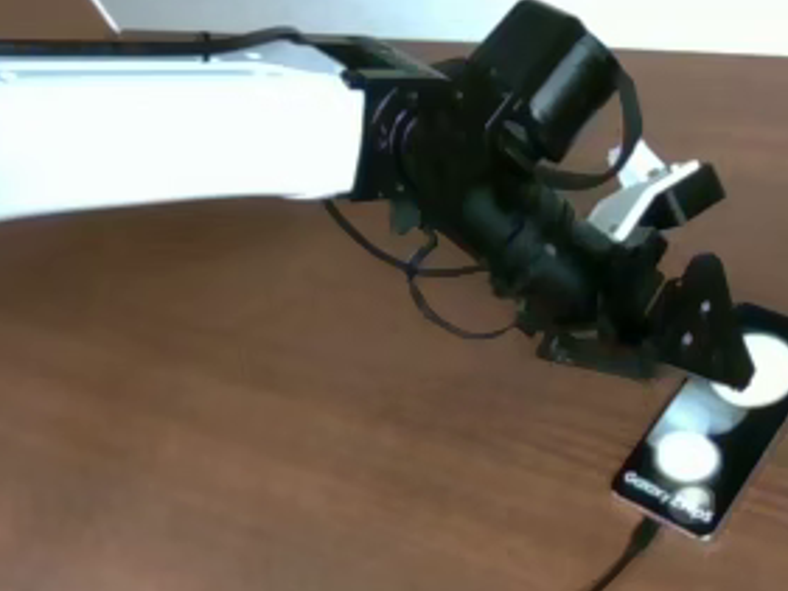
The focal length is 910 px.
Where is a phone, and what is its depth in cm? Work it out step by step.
Location: (710, 438)
Edge pixels: (681, 387), (771, 444)
Span in the image = sqrt((771 - 681)^2 + (444 - 387)^2) = 107 px
Actual span: about 6.7 cm
Distance from the camera = focal length * actual span / span in the image = 910 * 6.7 / 107 = 57.0 cm
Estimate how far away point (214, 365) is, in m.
0.727
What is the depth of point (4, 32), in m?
1.023
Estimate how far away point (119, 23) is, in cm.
113.3
